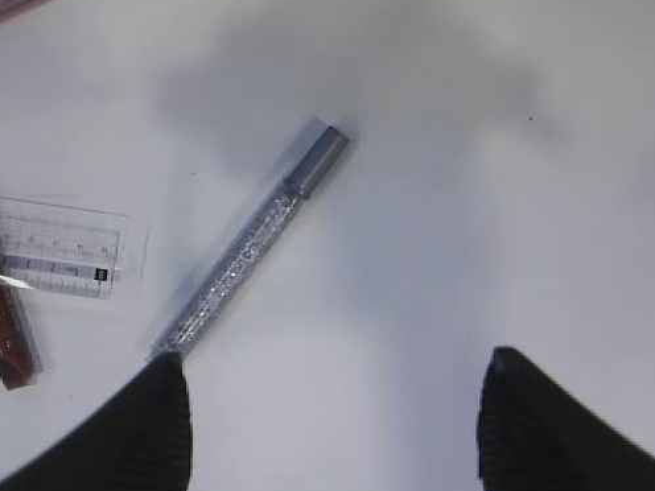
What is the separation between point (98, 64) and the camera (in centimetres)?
28.3

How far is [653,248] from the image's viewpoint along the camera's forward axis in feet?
0.964

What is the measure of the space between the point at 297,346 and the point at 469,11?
168mm

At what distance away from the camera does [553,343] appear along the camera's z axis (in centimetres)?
29.6

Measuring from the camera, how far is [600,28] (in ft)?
0.940

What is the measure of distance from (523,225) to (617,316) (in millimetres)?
60

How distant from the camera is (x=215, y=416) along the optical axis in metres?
0.295

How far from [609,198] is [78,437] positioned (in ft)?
0.865

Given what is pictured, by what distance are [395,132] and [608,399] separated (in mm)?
156

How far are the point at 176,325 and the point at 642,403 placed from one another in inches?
8.42

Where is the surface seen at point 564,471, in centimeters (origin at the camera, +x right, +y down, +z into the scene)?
(3.0, 2.9, 8.3)

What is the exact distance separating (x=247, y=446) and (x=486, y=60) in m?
0.204

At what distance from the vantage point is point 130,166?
0.939 feet

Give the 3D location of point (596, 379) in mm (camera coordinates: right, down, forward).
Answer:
(123, 61, 298)

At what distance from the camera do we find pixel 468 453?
299mm

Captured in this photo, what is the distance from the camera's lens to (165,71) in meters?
0.284

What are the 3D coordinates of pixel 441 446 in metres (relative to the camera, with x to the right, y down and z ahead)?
(0.052, 0.092, 0.298)

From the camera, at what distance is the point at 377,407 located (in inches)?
11.68
